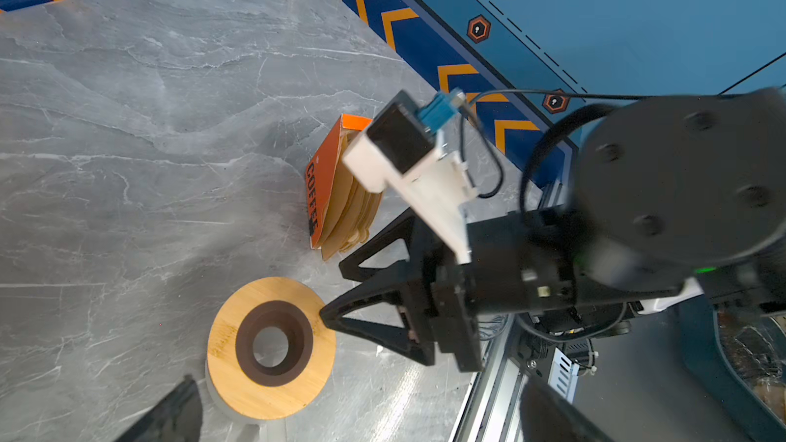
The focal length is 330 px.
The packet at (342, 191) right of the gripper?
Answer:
no
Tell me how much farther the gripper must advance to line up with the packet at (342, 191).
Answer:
11.6 in
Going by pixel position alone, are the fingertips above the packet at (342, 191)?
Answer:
no
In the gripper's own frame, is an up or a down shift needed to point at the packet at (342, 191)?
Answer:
down
